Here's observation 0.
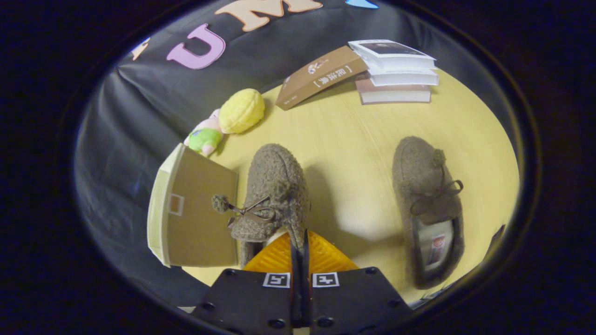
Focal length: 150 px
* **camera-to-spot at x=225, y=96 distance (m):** 0.612
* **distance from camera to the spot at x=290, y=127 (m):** 0.363
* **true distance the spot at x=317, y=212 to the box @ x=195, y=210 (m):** 0.228
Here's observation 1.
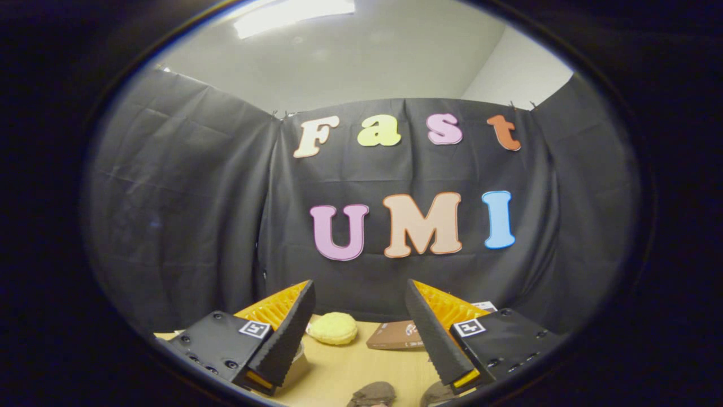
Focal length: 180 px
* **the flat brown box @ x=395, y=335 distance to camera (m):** 0.467
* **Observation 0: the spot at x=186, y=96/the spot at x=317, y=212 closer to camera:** spot at x=317, y=212
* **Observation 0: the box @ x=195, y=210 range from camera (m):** 0.228
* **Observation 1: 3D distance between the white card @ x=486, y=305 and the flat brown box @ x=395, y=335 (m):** 0.360
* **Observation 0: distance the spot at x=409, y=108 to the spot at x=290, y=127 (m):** 0.292
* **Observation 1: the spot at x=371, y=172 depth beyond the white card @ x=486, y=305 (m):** 0.398
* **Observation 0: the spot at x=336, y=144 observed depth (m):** 0.290
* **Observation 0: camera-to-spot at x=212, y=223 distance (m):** 0.256
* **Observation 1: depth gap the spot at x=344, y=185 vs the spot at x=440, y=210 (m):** 0.140
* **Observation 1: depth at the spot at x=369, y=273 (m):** 0.827
